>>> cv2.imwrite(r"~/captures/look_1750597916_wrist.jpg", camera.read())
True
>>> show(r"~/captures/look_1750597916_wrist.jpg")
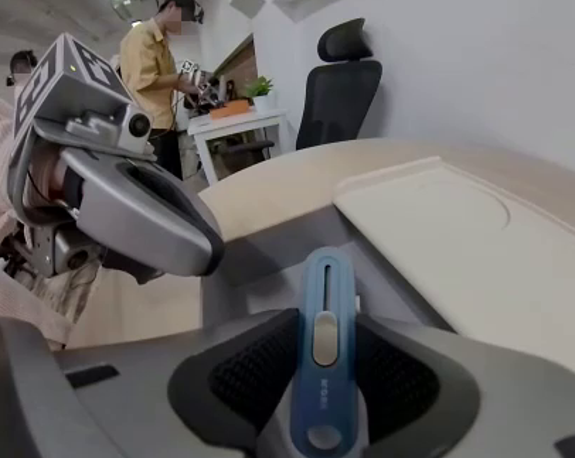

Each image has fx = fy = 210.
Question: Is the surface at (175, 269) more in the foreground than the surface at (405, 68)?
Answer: yes

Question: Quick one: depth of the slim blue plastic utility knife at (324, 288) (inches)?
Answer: 4.6

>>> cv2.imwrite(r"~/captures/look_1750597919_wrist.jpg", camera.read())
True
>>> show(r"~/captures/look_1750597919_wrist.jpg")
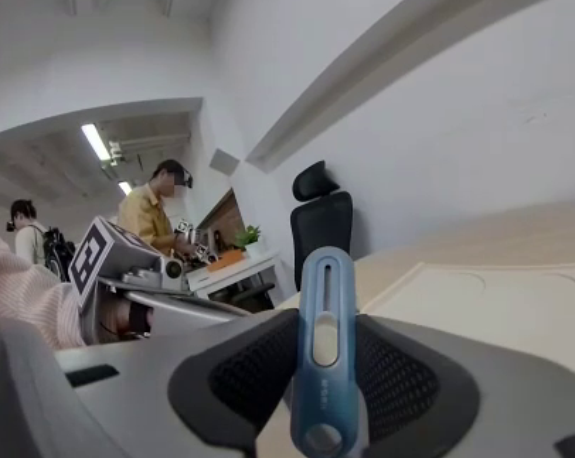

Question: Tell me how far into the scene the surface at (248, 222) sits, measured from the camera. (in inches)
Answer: 73.0

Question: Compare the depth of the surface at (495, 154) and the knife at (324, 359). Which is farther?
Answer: surface at (495, 154)

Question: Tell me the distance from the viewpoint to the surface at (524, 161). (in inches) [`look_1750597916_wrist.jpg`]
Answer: 12.9

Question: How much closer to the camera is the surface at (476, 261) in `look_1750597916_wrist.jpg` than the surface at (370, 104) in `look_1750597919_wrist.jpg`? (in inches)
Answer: 25.6

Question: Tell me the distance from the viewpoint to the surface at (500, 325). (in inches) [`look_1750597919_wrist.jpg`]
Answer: 5.0

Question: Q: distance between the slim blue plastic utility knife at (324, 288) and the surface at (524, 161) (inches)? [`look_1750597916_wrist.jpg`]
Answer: 25.6

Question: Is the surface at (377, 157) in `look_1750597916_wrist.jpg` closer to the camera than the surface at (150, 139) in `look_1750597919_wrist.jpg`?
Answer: yes

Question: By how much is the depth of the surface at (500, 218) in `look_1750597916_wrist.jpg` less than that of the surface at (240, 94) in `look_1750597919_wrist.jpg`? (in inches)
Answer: 49.1

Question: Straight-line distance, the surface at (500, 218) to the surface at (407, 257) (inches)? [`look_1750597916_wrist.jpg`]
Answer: 3.9

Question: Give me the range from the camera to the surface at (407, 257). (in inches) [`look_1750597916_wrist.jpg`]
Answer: 4.9

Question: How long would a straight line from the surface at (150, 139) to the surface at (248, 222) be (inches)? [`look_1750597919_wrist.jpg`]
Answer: 105.8

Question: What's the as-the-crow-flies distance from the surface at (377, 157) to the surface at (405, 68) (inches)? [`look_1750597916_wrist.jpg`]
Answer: 20.0

